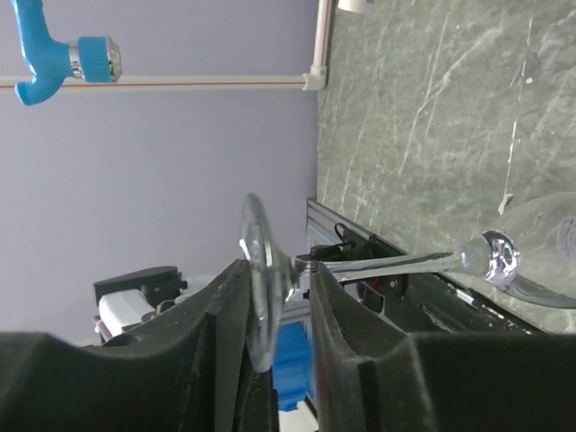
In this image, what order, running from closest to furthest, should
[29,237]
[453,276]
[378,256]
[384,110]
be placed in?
[453,276], [384,110], [378,256], [29,237]

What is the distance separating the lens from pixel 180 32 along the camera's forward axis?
2.481 feet

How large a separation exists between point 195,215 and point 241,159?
16.0 centimetres

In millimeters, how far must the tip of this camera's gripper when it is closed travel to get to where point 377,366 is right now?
108

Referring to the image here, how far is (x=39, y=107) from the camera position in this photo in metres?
0.710

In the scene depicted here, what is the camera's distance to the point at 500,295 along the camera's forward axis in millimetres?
461

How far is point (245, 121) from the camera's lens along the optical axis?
2.778 ft

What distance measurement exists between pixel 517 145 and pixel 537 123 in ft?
0.103

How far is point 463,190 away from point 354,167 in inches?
10.94

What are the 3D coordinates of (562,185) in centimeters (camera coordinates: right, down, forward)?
(27.0, -3.0, 37.6)

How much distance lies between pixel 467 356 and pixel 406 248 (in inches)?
24.31

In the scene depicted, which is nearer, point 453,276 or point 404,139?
point 453,276

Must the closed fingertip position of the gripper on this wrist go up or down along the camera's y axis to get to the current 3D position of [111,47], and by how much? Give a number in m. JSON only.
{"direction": "up", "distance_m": 0.158}

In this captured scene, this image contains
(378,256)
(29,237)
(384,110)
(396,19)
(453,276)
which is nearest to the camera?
(453,276)

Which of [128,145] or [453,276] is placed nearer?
[453,276]

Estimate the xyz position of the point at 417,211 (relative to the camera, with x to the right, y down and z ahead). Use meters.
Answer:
(0.196, -0.006, 0.589)

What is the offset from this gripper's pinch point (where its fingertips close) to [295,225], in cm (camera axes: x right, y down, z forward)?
(2.3, 0.5, 82.0)

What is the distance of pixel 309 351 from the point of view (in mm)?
1049

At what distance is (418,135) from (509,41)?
0.175 metres

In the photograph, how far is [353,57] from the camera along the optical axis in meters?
0.703

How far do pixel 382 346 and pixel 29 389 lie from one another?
3.1cm

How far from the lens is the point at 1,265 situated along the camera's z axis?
2.537ft

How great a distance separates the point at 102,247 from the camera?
2.711 ft

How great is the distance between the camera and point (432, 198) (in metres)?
0.554

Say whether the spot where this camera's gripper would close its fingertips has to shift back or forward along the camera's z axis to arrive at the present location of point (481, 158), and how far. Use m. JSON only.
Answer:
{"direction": "forward", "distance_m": 0.315}

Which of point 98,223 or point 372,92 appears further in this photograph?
point 98,223

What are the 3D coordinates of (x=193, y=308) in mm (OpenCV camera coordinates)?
(-22, 22, 92)
